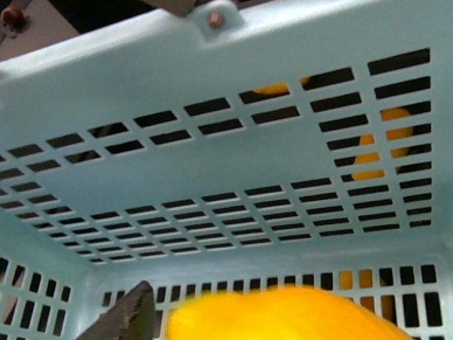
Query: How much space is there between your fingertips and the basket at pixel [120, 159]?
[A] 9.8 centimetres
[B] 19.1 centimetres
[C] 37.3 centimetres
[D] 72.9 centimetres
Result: [B]
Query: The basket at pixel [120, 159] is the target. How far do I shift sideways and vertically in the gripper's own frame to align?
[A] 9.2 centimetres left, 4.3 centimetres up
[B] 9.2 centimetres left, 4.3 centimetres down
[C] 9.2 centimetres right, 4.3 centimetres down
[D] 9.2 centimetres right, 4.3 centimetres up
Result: [B]
